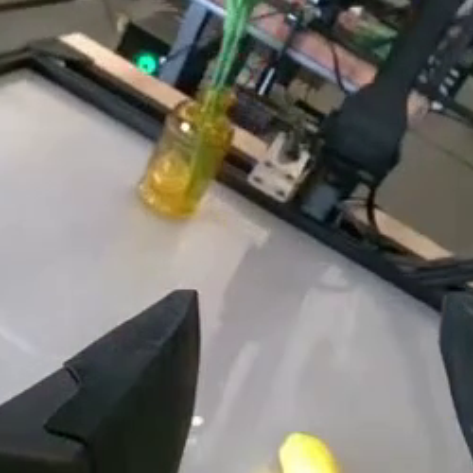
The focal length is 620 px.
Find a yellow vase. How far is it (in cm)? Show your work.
Location: (195, 137)
Edges: (159, 137), (221, 162)
Apparent span = √((221 − 159)² + (162 − 137)²) = 67 px
Actual span ≈ 6.1 cm
Distance from the camera = focal length × actual span / apparent span = 620 × 6.1 / 67 = 56.4 cm
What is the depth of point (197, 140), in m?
0.553
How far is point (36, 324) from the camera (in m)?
0.407
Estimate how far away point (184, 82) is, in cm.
179.5
